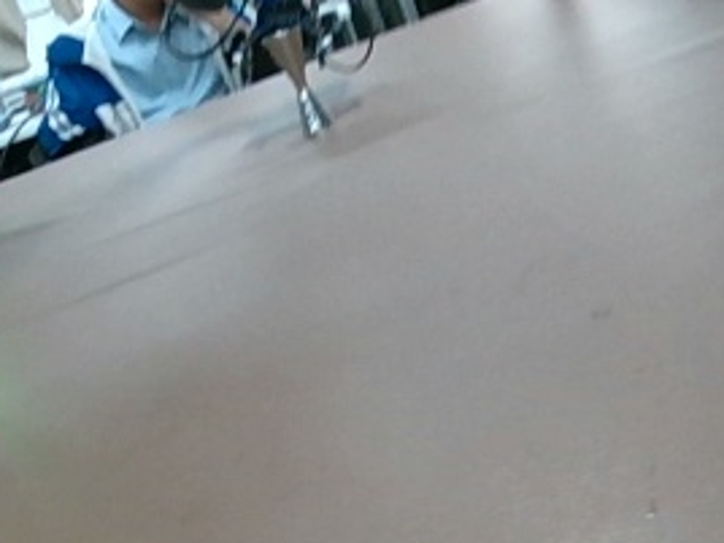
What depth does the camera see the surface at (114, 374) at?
Roughly 71.1cm
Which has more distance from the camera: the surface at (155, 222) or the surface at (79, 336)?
The surface at (155, 222)
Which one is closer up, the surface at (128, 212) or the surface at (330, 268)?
The surface at (330, 268)
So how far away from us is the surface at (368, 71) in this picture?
Roughly 156.2cm
